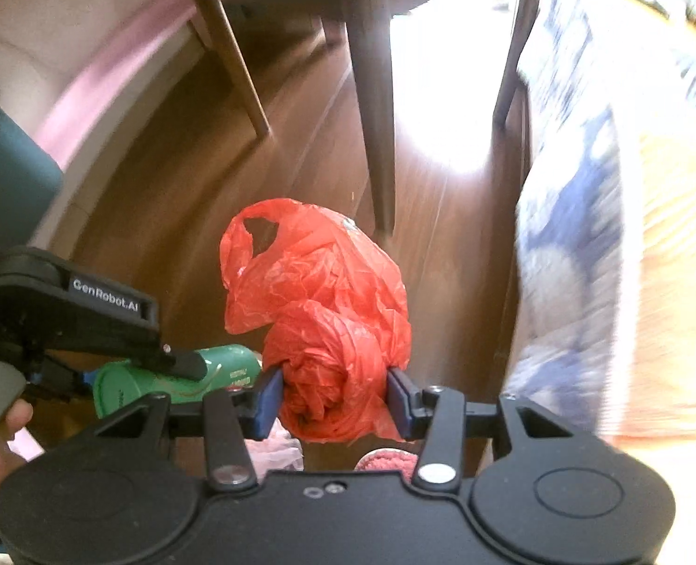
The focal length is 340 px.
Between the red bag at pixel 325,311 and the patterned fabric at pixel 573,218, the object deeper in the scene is the patterned fabric.
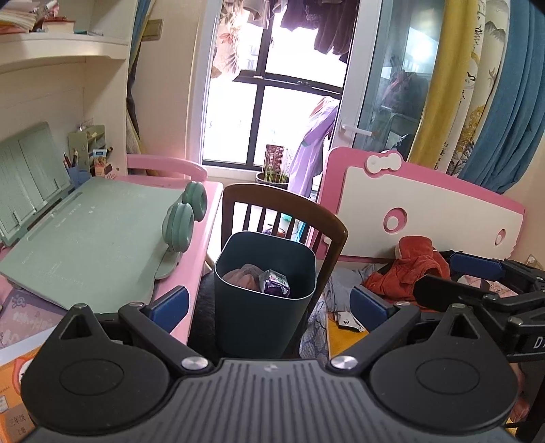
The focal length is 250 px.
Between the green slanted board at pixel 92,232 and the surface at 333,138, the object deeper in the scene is the surface at 333,138.
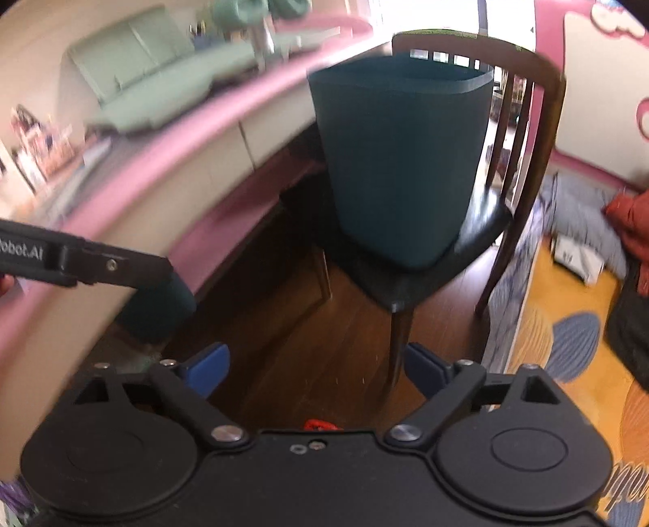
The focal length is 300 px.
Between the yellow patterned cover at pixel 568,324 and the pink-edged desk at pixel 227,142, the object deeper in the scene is the yellow patterned cover.
